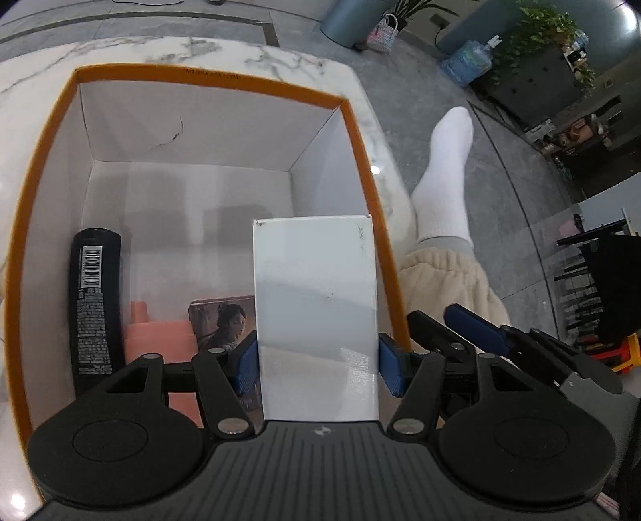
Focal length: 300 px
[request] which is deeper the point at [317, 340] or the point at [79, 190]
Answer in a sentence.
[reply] I think the point at [79, 190].
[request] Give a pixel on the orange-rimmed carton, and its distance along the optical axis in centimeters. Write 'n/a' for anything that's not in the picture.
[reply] [208, 86], 17.2cm
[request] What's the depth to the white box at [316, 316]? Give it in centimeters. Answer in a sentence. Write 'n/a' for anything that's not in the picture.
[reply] The camera is 13.0cm from the white box at [316, 316].
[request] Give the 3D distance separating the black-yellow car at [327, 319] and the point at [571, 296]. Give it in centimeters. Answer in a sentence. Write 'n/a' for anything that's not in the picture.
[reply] n/a
